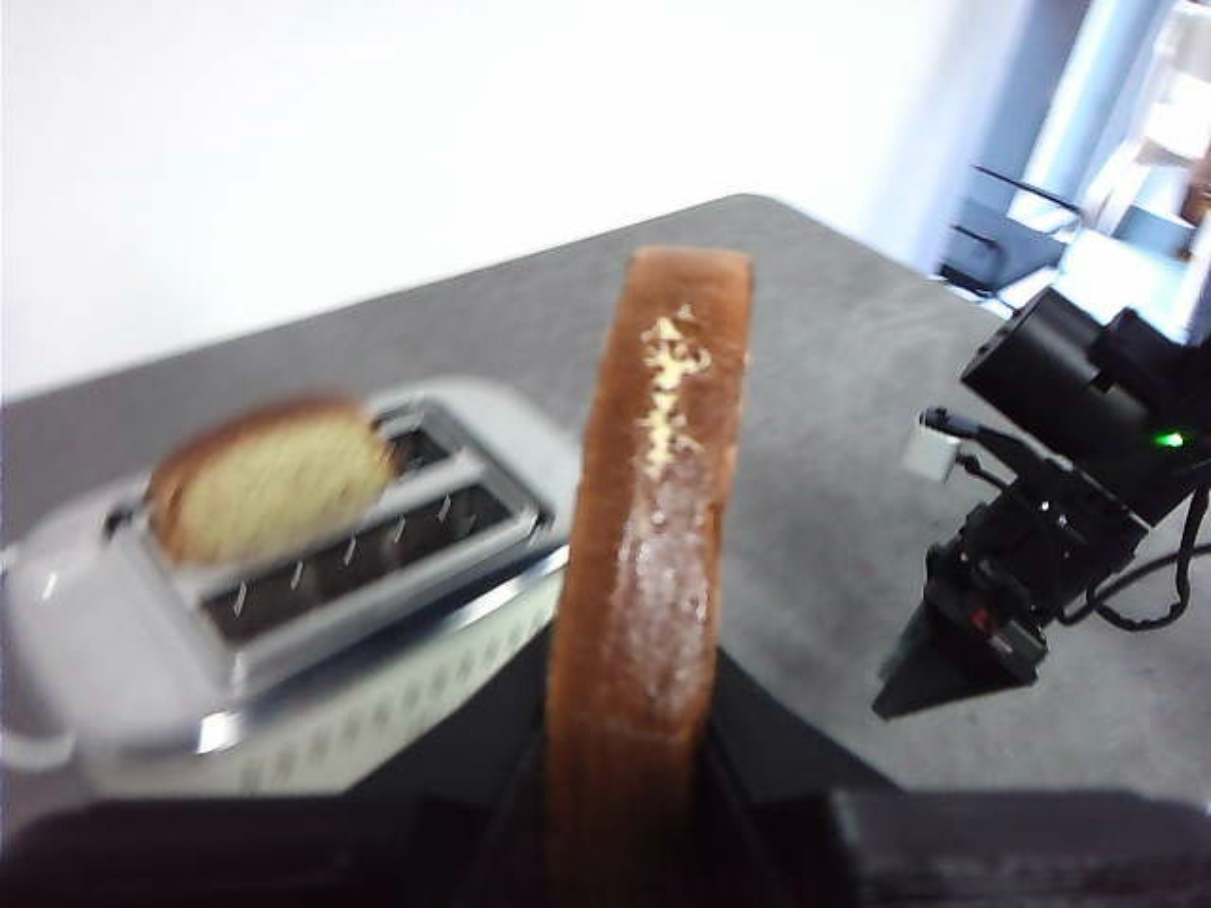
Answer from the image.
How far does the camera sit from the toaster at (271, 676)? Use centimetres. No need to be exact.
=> 33 centimetres.
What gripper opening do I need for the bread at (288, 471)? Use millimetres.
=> 62 millimetres.
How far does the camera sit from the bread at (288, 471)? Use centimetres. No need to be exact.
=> 39 centimetres.
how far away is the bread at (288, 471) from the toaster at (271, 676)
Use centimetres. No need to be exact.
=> 10 centimetres.
